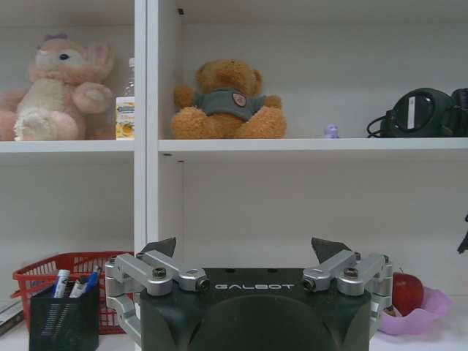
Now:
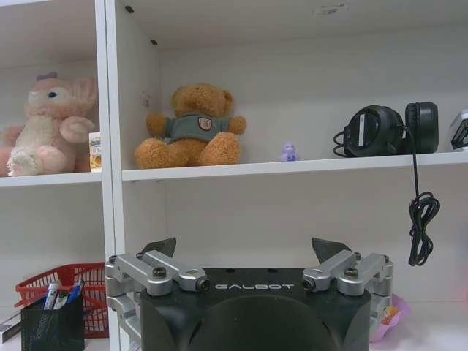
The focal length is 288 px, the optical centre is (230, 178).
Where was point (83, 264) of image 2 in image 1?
[86, 252]
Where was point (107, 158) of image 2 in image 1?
[141, 125]
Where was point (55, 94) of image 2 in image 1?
[68, 57]
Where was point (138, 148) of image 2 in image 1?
[176, 117]
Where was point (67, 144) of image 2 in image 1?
[79, 114]
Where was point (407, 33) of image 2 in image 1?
[437, 26]
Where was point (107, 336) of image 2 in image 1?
[123, 332]
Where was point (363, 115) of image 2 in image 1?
[412, 97]
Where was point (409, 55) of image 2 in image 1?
[437, 48]
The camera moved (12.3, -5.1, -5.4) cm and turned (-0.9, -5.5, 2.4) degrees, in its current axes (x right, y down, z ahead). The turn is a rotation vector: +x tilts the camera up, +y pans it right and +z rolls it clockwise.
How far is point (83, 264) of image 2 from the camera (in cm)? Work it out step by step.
Match in image 1: (86, 252)
Lens distortion: small
Corrected for the turn = (86, 252) rotated by (0.9, 5.5, -2.4) degrees = (122, 249)
Disparity in x = 122 - 83 = 39 px
Pixels from centre = 122 - 230 = -108 px
Depth = (focal length * move right - pixels from centre * move ahead) / disparity = (288 * 12.3 - (-108) * (-5.4)) / 39 = (3542.4 - 583.2) / 39 = 2959.2 / 39 = 75.9 cm
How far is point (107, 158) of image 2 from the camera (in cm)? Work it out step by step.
Match in image 1: (141, 125)
Lens distortion: small
Corrected for the turn = (141, 125) rotated by (0.9, 5.5, -2.4) degrees = (168, 125)
Disparity in x = 168 - 107 = 61 px
Pixels from centre = 168 - 230 = -62 px
Depth = (focal length * move right - pixels from centre * move ahead) / disparity = (288 * 12.3 - (-62) * (-5.4)) / 61 = (3542.4 - 334.8) / 61 = 3207.6 / 61 = 52.6 cm
